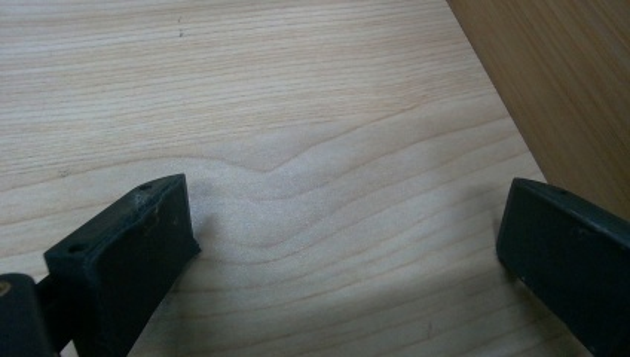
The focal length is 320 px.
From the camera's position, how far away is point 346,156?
0.389 ft

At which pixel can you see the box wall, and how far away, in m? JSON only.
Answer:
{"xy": [565, 82], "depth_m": 0.106}

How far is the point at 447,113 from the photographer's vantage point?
127mm

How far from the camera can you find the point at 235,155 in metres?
0.117

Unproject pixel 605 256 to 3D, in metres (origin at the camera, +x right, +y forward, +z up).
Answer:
(0.056, 0.062, -0.015)

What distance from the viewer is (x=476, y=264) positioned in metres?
0.107

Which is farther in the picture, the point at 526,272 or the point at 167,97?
the point at 167,97

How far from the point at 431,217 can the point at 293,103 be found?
0.218 feet

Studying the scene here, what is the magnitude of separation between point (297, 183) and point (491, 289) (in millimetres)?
73

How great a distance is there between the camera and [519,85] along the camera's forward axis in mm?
123

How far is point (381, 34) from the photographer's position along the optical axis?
14.0cm

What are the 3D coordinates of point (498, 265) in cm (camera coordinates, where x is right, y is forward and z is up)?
(6.1, 10.7, -2.9)

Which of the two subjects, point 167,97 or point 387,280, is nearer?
point 387,280

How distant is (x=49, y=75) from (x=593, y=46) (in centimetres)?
19.3

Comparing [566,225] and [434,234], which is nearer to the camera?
[566,225]

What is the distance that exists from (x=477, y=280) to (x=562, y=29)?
8.6 centimetres

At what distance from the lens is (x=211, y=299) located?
100 millimetres

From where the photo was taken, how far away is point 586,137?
0.103 m
